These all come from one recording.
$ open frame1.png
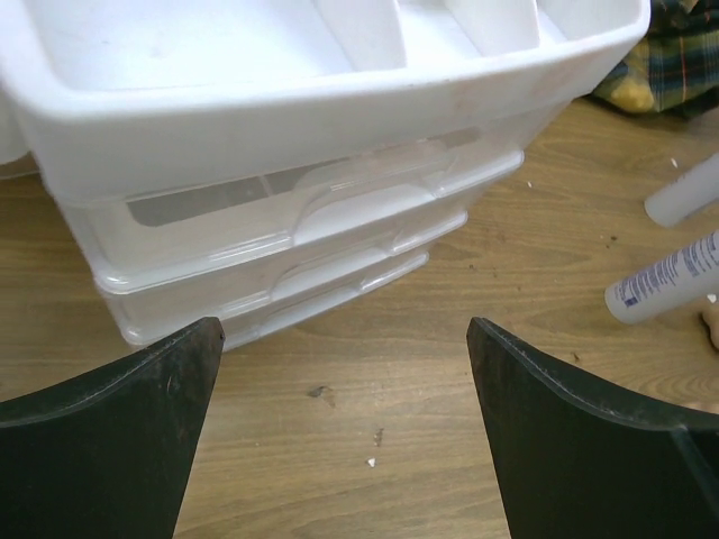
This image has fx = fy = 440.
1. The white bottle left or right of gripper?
right
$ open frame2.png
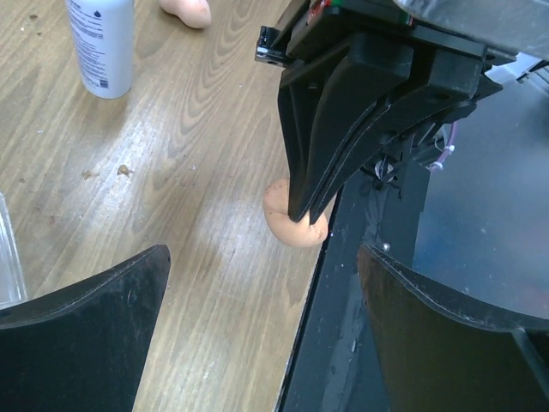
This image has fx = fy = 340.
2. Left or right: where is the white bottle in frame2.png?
left
